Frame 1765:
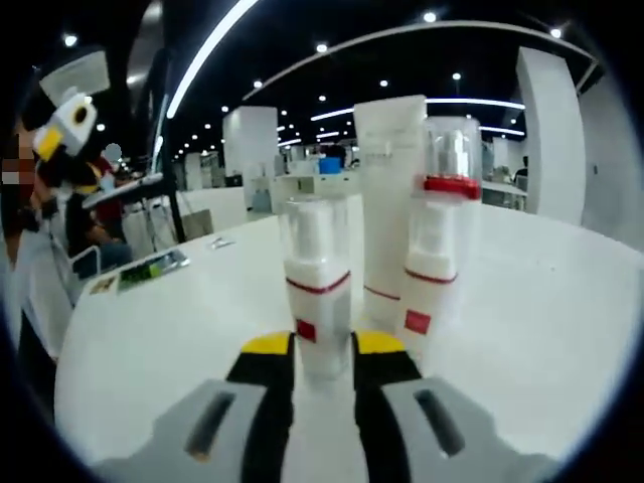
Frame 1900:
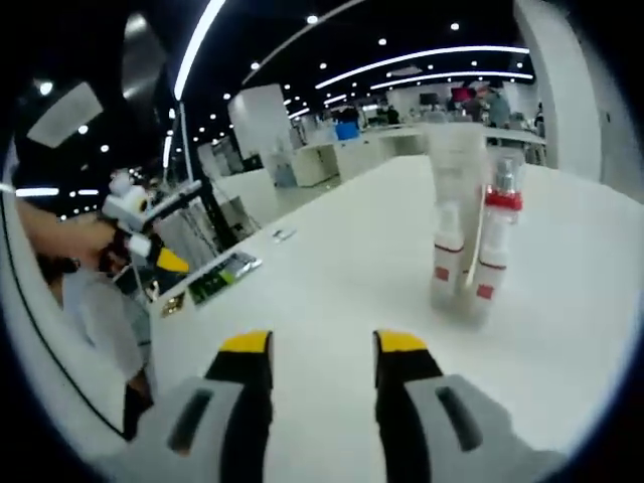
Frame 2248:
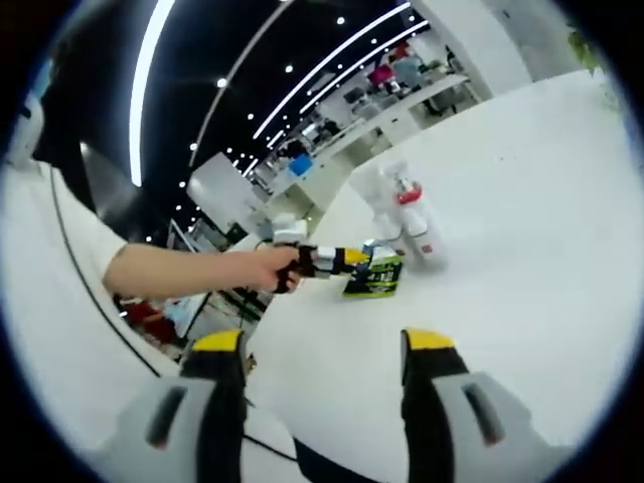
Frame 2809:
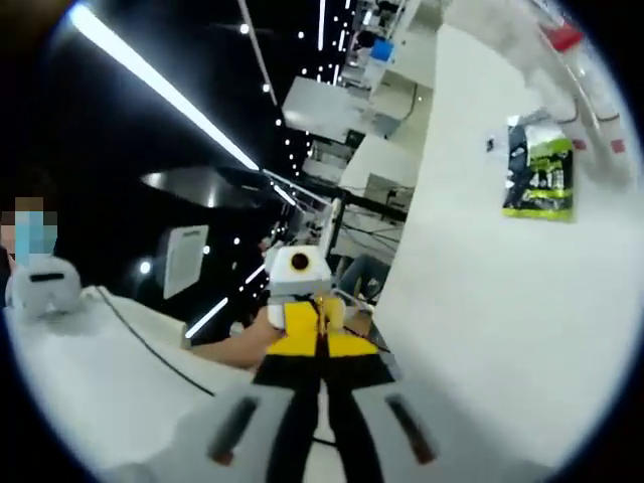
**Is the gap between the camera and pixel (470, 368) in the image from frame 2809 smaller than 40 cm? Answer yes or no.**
yes

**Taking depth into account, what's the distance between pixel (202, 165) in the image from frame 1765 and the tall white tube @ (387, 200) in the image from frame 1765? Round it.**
roughly 546 cm

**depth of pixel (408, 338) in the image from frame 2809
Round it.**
roughly 33 cm

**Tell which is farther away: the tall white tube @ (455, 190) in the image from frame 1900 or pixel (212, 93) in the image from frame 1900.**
pixel (212, 93) in the image from frame 1900

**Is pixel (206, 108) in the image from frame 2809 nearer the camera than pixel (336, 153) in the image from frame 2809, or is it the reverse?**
pixel (206, 108) in the image from frame 2809

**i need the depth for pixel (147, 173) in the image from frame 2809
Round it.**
roughly 44 cm

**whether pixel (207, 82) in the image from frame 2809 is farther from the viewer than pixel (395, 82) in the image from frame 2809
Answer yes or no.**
no

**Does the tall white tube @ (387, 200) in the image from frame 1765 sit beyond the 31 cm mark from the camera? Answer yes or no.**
no

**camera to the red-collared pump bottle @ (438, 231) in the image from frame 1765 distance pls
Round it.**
roughly 9 cm

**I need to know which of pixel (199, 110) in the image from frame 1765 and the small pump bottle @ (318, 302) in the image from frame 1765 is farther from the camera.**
pixel (199, 110) in the image from frame 1765

